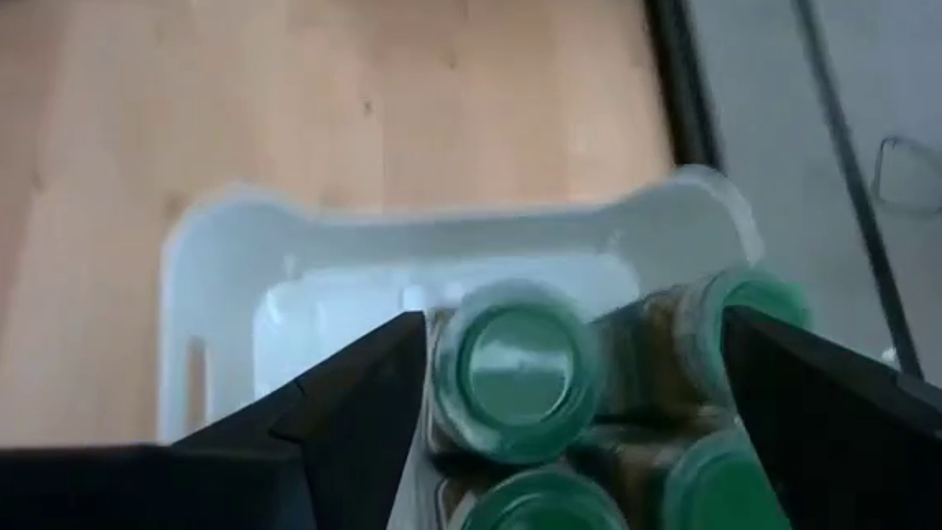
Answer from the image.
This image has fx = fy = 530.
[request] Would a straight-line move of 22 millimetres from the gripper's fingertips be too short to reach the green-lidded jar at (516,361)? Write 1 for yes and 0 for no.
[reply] 1
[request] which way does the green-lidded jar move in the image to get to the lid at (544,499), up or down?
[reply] down
